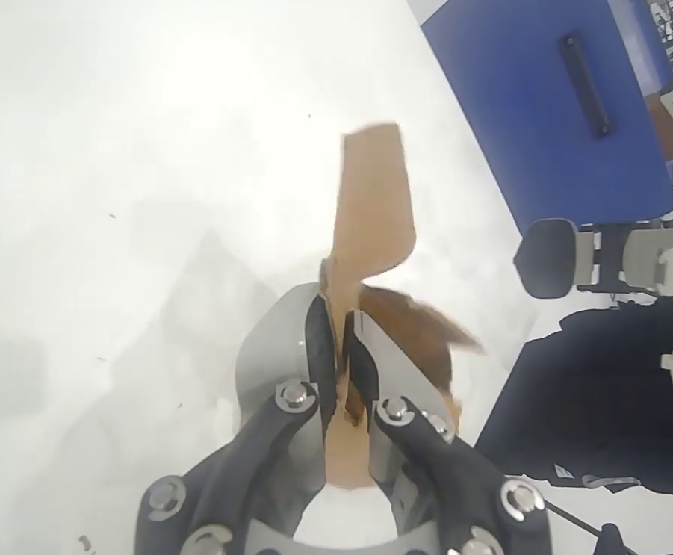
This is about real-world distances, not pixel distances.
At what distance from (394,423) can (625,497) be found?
112.36 inches

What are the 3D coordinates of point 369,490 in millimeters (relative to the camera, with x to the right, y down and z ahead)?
(25, 163, 256)

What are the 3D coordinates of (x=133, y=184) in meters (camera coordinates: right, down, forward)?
(-0.116, -0.053, 0.211)

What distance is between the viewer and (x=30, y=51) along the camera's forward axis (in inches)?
7.63

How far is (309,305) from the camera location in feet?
0.391

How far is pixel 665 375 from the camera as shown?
54.4cm

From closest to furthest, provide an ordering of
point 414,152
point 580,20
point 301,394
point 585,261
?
point 301,394 < point 585,261 < point 414,152 < point 580,20

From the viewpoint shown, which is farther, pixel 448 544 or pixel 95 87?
pixel 95 87

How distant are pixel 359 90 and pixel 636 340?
26.65 inches

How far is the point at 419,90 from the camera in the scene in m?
0.403

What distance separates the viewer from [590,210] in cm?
52.3

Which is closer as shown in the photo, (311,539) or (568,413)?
(311,539)

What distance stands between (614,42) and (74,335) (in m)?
0.621

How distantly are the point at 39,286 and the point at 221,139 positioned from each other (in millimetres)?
141

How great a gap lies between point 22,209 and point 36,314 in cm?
5.3

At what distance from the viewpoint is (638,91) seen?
43.6 cm

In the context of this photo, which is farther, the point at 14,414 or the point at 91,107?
the point at 91,107

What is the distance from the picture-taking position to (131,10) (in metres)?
0.233

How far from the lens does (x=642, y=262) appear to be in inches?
8.68

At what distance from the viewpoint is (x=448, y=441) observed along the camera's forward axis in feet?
0.266

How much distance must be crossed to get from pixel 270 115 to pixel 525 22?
0.412 metres

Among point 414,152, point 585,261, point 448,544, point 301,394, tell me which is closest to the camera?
point 448,544

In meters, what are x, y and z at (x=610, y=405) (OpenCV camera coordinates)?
(0.493, 0.226, 0.591)
